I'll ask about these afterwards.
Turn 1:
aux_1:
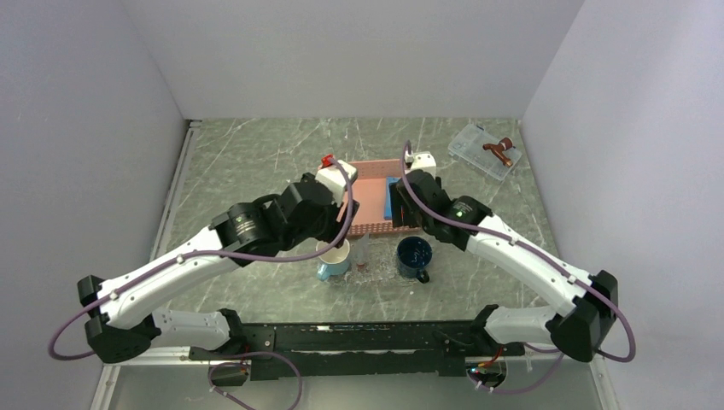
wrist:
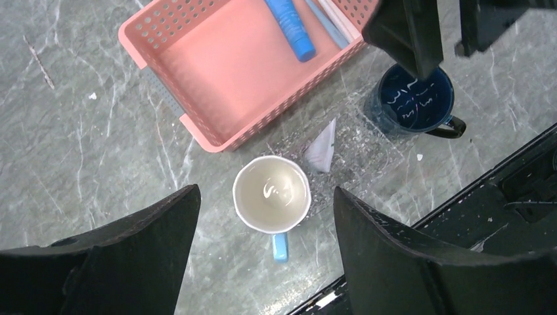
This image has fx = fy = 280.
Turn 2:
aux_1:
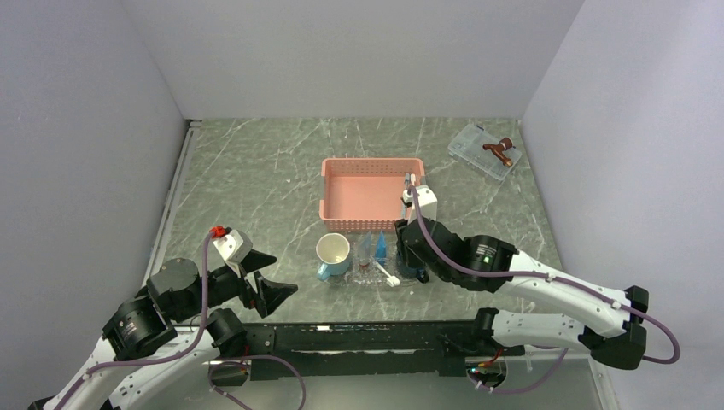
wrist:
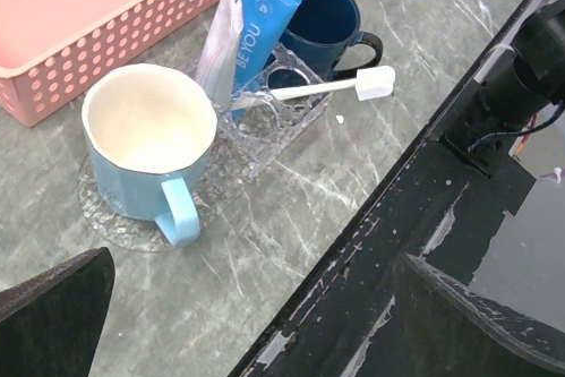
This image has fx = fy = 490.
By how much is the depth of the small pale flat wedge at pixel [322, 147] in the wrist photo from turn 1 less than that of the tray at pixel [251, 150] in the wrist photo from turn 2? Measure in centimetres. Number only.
11.1
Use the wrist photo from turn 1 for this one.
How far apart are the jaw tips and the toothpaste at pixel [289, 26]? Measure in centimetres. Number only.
33.2
